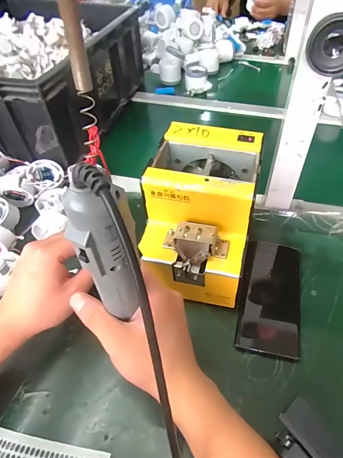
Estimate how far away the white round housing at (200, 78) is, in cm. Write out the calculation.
Edges: (198, 64), (198, 94)
Actual span ≈ 7.8 cm
Span in pixels = 94 - 64 = 30 px
Focal length ≈ 310 px
Distance from the camera = focal length × actual span / span in pixels = 310 × 7.8 / 30 = 80.6 cm
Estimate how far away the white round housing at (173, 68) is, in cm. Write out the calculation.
Edges: (173, 46), (167, 85)
Actual span ≈ 11.4 cm
Span in pixels = √((173 - 167)² + (85 - 46)²) = 39 px
Distance from the camera = focal length × actual span / span in pixels = 310 × 11.4 / 39 = 90.6 cm
